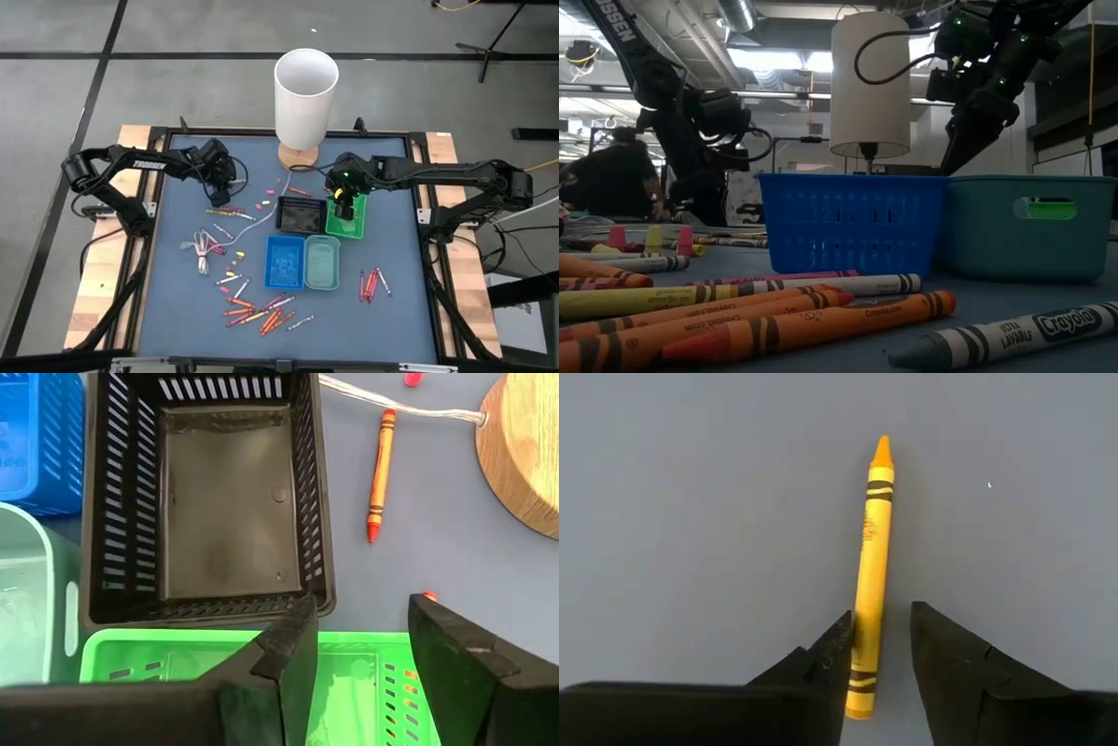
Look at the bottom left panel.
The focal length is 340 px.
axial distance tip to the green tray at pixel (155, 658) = 6 cm
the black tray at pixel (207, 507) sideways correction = 9 cm to the left
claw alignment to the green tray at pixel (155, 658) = 10 cm to the left / 6 cm down
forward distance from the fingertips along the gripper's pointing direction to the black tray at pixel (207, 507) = 11 cm
